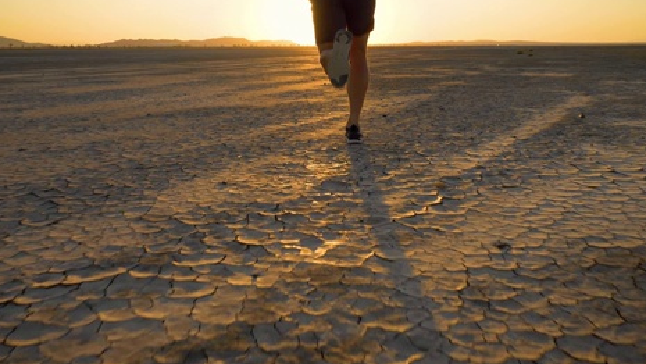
Check whether the distance from the camera to the white running shoe at (339, 59) exceeds 4 m. True or false?
Answer:
False
Check whether the distance from the camera to the dark shorts exceeds 4 m. True or false?
Answer:
False
Check whether the distance from the camera to point (74, 350) exceeds 0.7 m. True or false?
Answer:
True
